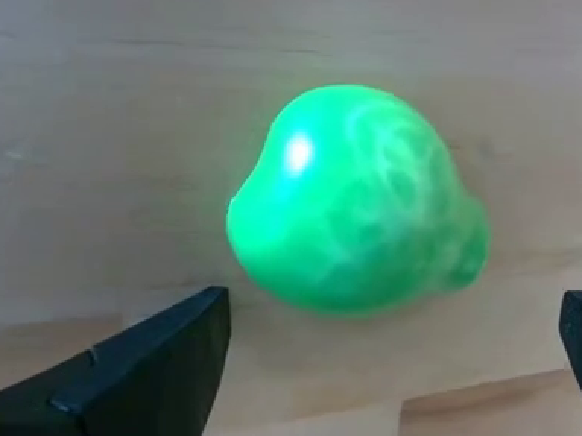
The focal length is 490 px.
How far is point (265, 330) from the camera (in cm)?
11.0
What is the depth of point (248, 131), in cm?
9.1
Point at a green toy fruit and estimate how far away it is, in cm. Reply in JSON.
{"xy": [353, 199], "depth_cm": 8.0}
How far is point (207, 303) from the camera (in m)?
0.094
